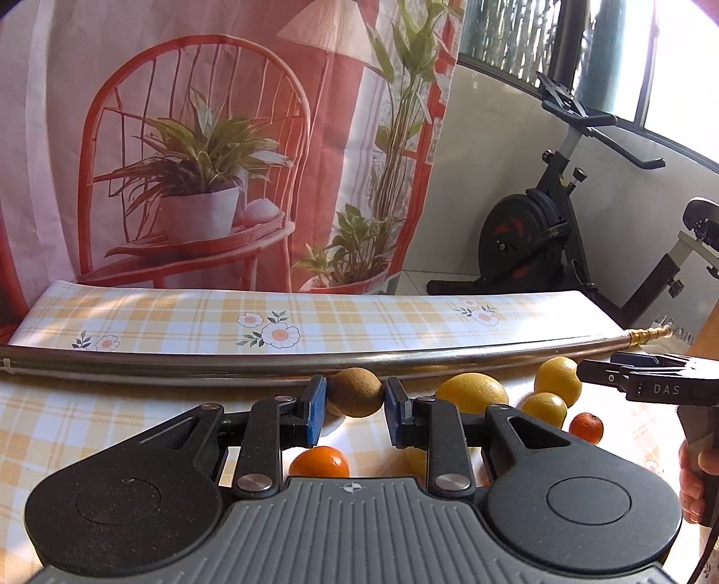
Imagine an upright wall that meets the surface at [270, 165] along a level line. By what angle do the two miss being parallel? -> About 3 deg.
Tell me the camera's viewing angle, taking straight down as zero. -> About 60 deg.
